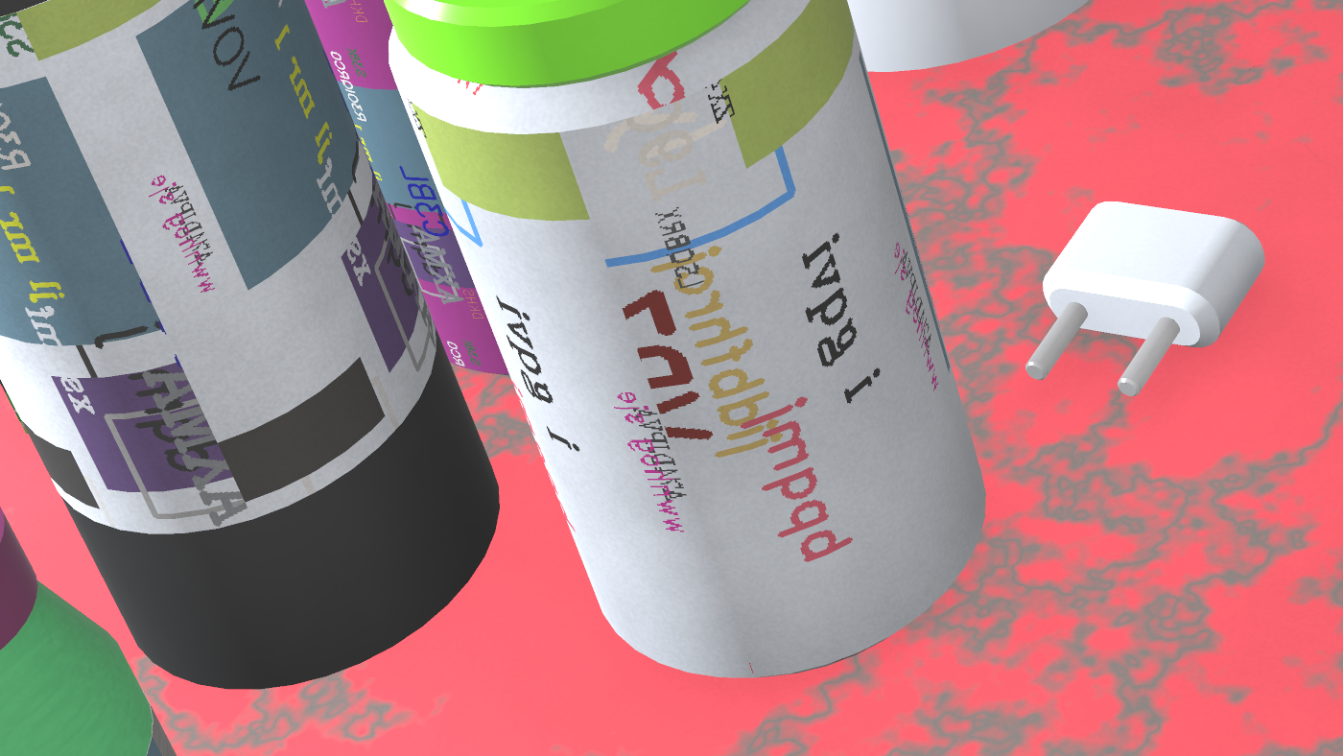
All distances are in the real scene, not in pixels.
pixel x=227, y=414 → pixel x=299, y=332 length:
1.9 centimetres.
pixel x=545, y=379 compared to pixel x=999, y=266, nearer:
Pixel x=545, y=379.
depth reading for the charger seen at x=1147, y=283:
62.8 centimetres.
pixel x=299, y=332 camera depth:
58.9 centimetres.
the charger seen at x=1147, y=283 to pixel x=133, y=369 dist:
18.5 centimetres.
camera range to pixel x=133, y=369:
58.2 centimetres.
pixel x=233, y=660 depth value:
62.7 centimetres.
